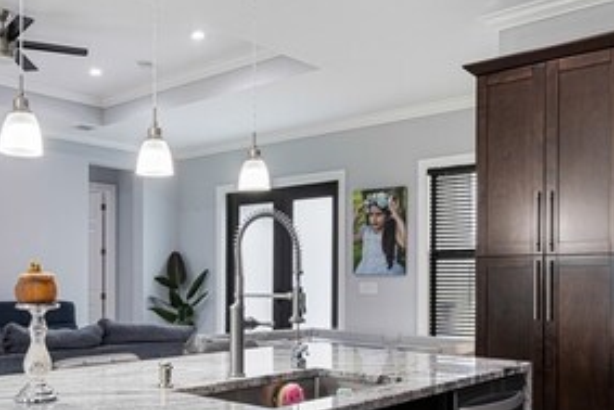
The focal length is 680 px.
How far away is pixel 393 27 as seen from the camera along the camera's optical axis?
488 centimetres

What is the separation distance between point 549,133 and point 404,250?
298 cm

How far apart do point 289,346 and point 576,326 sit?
1.61 m

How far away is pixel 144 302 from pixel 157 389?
664 centimetres

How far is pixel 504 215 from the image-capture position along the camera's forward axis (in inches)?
167

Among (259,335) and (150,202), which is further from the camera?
(150,202)

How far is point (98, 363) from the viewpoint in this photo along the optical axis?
8.30 ft

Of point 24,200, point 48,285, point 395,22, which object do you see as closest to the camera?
point 48,285

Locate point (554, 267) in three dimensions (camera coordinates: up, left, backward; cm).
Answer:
(-37, -133, -404)

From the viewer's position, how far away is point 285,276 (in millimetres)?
8151

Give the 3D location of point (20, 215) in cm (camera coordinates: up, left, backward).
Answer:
(-11, 311, -702)

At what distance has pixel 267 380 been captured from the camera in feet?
7.71

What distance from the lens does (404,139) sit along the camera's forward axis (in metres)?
7.11

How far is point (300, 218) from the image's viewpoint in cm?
794

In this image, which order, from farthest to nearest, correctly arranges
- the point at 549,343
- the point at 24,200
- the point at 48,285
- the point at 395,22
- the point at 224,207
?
the point at 224,207, the point at 24,200, the point at 395,22, the point at 549,343, the point at 48,285

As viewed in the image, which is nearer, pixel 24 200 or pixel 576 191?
pixel 576 191

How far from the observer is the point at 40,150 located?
2.34 metres

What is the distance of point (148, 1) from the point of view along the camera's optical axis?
4.41 m

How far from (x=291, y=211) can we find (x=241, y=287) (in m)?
5.53

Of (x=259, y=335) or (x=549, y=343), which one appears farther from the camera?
(x=259, y=335)

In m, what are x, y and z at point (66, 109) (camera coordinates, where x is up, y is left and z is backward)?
(0.99, 2.50, -6.86)

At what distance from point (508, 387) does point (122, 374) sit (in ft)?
4.95

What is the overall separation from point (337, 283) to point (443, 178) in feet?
5.14
